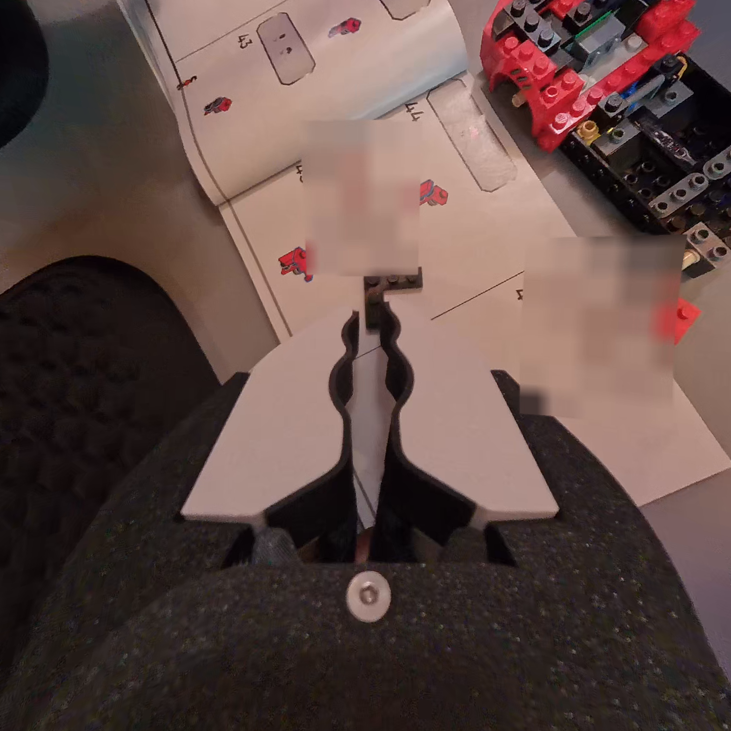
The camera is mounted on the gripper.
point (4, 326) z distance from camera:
6.5 in
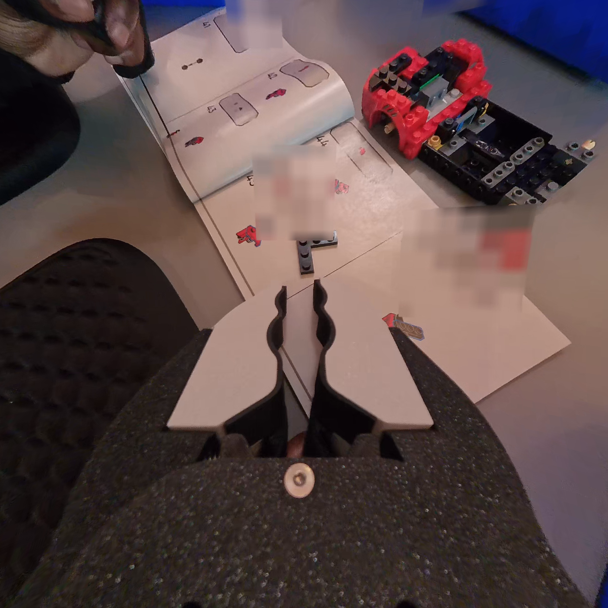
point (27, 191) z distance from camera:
7.7 in
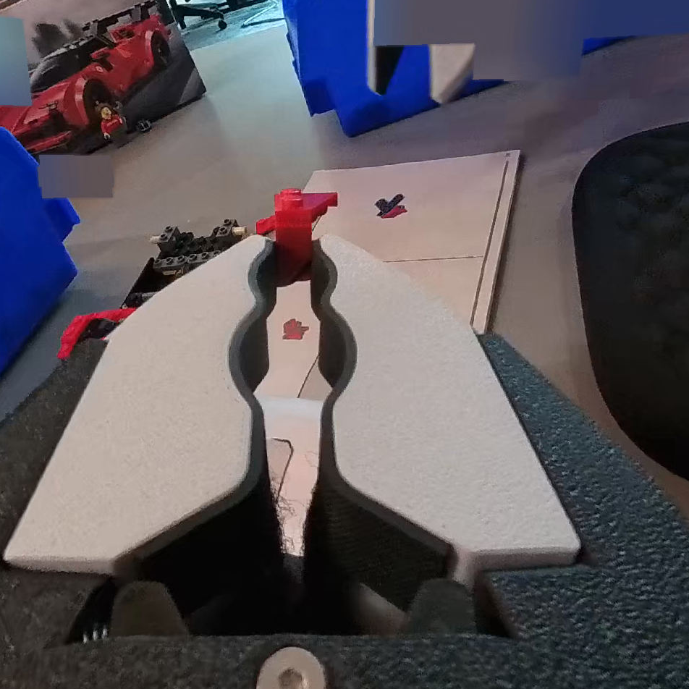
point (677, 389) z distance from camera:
7.1 in
